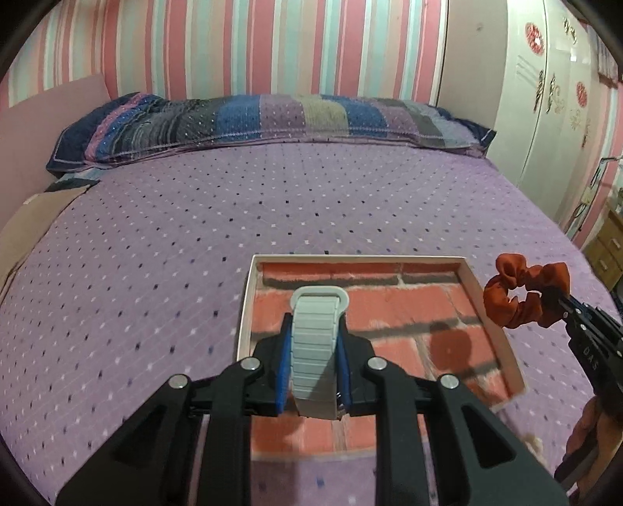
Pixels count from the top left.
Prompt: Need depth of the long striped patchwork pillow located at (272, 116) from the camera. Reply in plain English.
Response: The long striped patchwork pillow located at (272, 116) sits about 76.3 centimetres away.

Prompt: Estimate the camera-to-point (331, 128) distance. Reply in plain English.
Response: Roughly 80.4 centimetres.

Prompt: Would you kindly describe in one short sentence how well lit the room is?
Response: The room is well lit, with bright, fairly even light.

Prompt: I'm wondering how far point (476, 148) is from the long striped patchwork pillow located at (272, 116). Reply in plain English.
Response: They're about 99.7 centimetres apart.

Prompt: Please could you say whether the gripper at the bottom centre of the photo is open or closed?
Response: Closed around a pale grey object

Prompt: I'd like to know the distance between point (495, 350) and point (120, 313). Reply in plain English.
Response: ~53.7 centimetres

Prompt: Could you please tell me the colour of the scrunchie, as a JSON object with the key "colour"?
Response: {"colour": "orange"}

